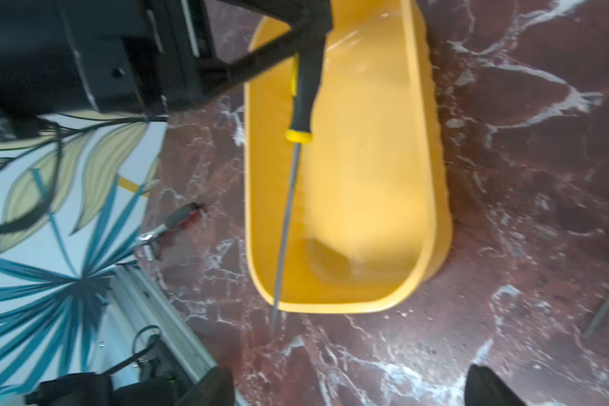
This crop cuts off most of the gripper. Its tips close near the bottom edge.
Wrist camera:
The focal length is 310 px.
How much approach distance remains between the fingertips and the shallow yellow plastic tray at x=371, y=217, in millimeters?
171 mm.
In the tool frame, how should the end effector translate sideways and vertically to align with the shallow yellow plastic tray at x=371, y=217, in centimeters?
1.9 cm to the right and 4.1 cm down.
